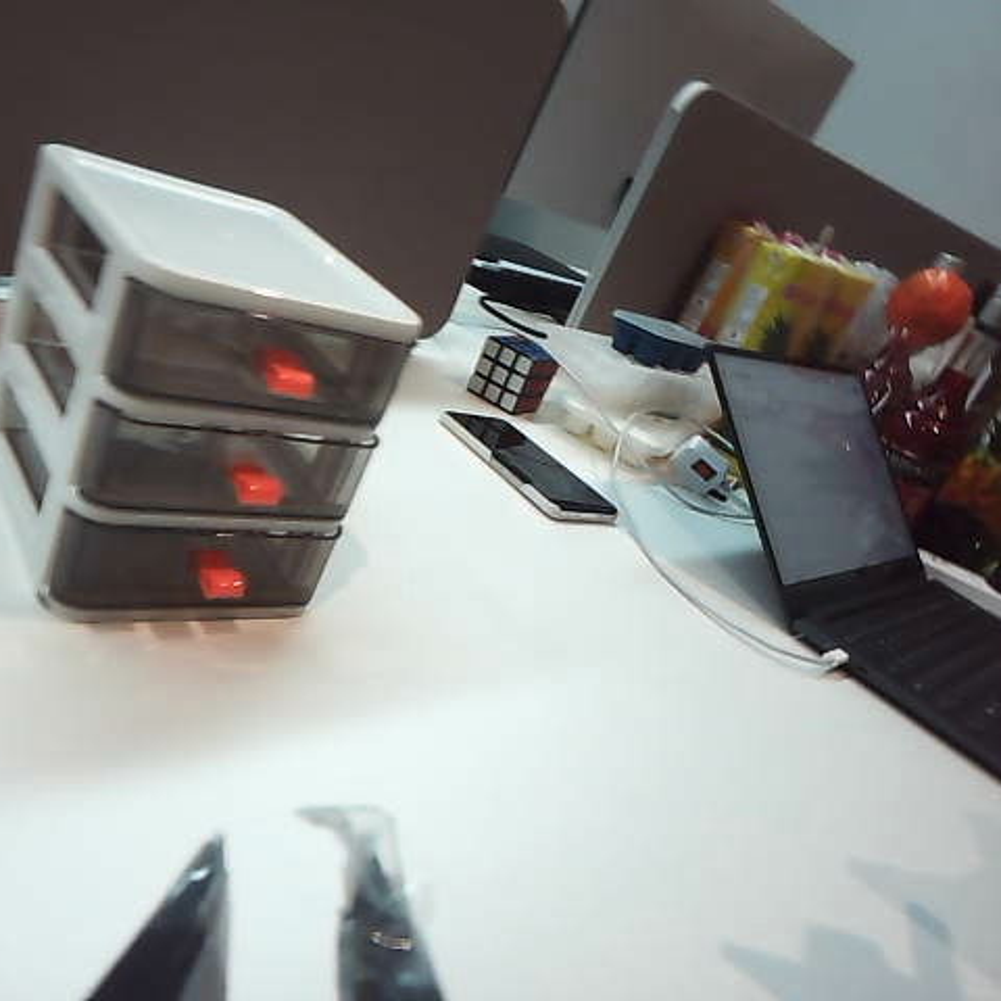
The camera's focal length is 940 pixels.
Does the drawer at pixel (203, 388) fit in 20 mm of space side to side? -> nope
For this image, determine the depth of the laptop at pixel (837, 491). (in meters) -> 0.805 m
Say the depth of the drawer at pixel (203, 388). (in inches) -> 15.1 in
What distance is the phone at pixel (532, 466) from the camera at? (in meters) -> 0.786 m
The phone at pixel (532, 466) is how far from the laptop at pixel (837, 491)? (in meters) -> 0.261 m
